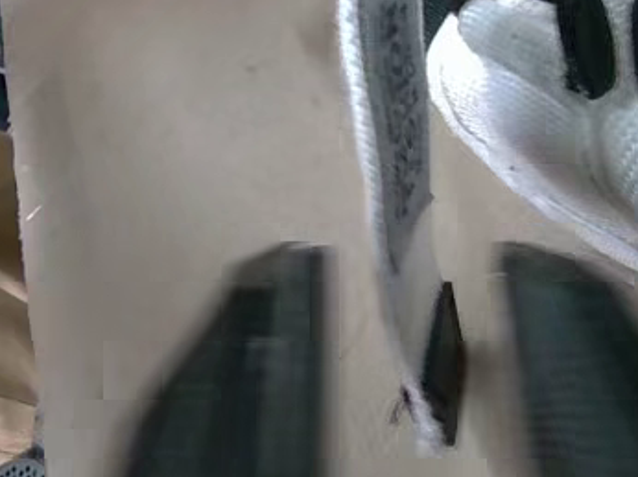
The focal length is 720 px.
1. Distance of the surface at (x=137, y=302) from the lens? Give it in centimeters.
~19.1cm
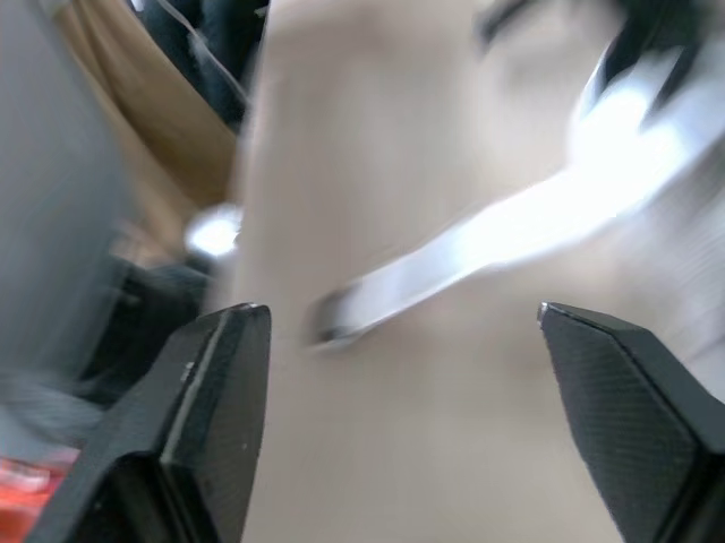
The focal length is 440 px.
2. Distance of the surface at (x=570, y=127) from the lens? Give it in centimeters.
~22.3cm
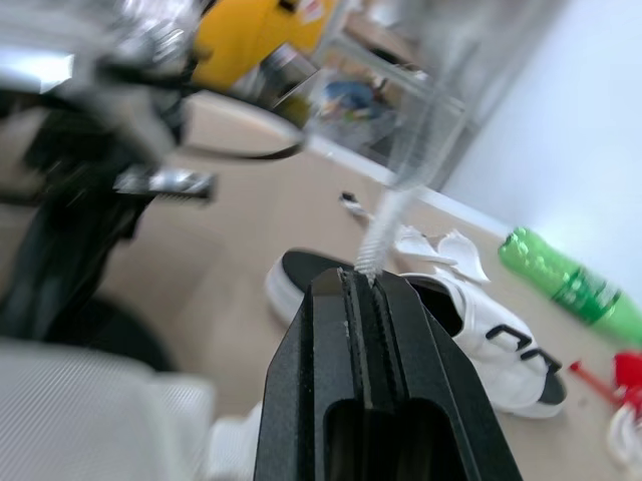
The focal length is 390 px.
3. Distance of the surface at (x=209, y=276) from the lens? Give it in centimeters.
~28.3cm
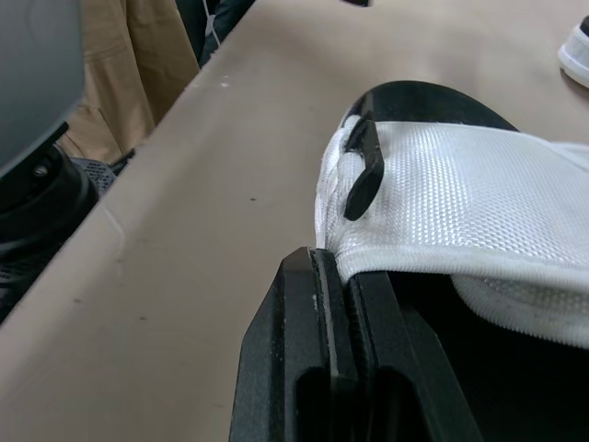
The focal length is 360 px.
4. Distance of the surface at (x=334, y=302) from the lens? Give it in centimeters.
~6.6cm
